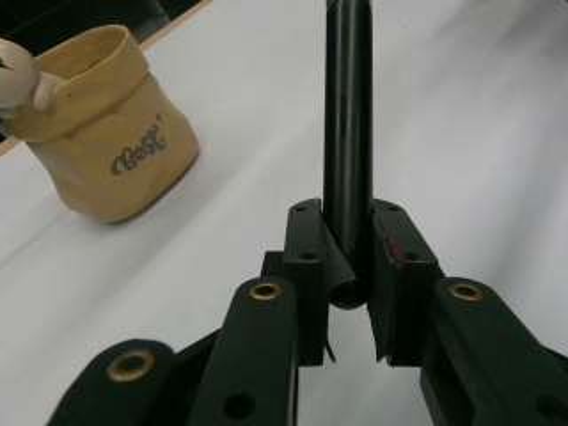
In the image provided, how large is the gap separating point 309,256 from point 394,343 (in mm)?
25

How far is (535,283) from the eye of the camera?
126 millimetres

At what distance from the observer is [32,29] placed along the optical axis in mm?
1423

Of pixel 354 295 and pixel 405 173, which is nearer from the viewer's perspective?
pixel 354 295

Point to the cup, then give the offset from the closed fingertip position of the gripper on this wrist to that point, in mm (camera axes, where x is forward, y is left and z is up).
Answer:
(114, 149), offset (86, 101, 39)

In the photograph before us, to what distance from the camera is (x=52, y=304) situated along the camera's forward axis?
0.201 meters

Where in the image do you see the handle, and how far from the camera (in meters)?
(347,134), 0.095 meters

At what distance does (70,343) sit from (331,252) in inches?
5.84

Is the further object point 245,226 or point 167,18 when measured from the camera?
point 167,18

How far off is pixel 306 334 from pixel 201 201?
15.0 centimetres

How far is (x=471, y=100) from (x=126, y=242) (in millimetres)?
198

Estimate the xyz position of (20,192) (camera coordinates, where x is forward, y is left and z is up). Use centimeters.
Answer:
(29.6, 19.5, 1.5)

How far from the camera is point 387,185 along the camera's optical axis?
0.177m

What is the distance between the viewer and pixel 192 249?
7.57 inches

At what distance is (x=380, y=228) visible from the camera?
8.9cm

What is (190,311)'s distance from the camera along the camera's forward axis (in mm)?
168

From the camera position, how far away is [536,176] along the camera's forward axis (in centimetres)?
15.3

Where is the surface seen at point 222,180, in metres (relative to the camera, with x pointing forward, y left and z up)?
(0.222, 0.034, 0.019)

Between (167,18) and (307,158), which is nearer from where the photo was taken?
(307,158)
